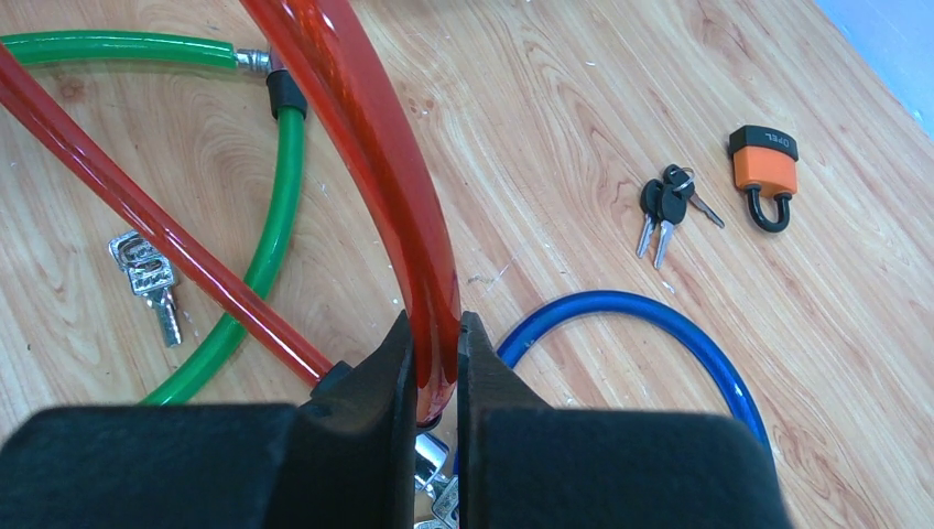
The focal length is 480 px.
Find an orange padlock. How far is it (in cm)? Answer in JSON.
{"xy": [763, 148], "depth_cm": 32.1}
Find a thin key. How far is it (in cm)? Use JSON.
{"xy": [653, 186], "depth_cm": 29.8}
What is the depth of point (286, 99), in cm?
24.0
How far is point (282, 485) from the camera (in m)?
0.031
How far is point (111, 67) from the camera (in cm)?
23.3
